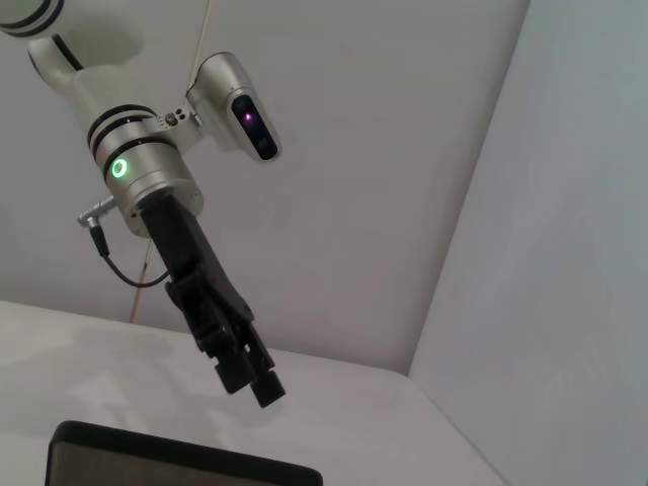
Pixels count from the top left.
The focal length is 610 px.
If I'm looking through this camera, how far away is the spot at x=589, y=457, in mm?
526 millimeters
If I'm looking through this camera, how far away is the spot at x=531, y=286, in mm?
637 millimeters
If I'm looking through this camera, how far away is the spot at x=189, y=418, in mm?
559 millimeters
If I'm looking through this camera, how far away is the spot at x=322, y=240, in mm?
759 millimeters
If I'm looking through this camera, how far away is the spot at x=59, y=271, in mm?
693 millimeters
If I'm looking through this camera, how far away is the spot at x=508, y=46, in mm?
753 millimeters
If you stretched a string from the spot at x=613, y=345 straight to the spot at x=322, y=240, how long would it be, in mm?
354 millimeters
